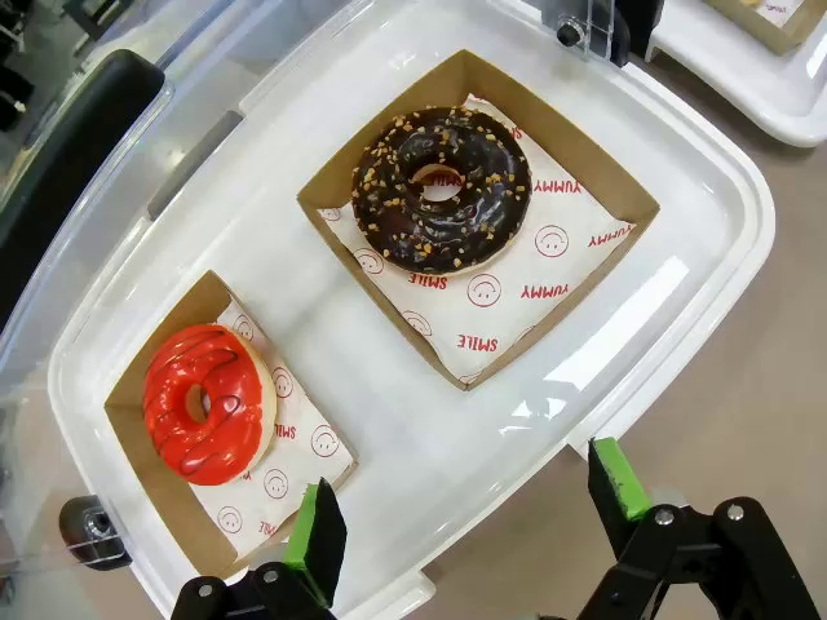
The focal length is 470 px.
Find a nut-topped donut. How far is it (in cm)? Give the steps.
Position in the image: (427, 235)
Opposite edges: (354, 211), (528, 168)
Apparent span = sqrt((528 - 354)^2 + (211 - 168)^2) = 179 px
True span: about 9.4 cm
Distance from the camera = focal length * true span / apparent span = 470 * 9.4 / 179 = 24.7 cm
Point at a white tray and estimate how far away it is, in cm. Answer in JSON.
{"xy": [443, 451], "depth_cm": 22.6}
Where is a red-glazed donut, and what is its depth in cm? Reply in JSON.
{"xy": [213, 451], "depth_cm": 22.5}
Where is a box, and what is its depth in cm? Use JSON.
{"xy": [463, 76], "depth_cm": 25.4}
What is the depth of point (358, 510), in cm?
22.6
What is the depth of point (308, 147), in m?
0.27
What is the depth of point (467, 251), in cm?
23.0
